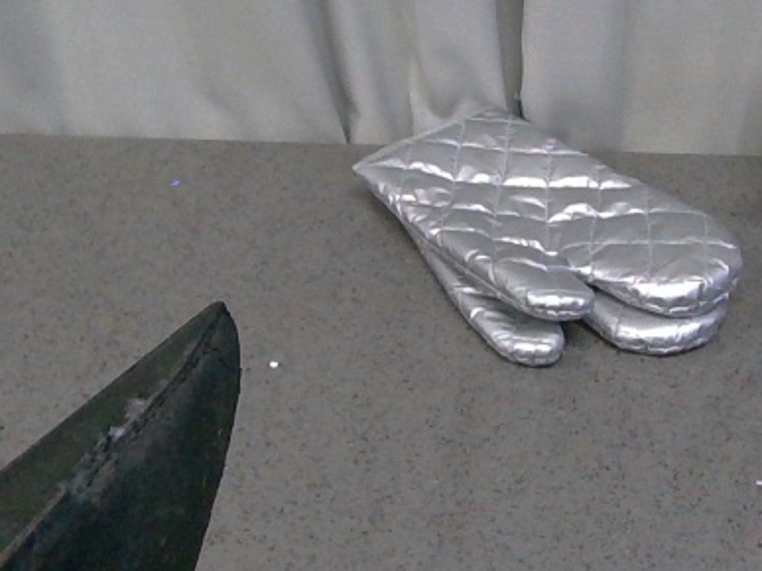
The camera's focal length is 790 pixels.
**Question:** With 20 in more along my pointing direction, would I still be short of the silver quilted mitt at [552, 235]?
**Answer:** No.

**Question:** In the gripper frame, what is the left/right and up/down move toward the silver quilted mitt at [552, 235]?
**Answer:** Right: 1.5 in; down: 9.5 in.

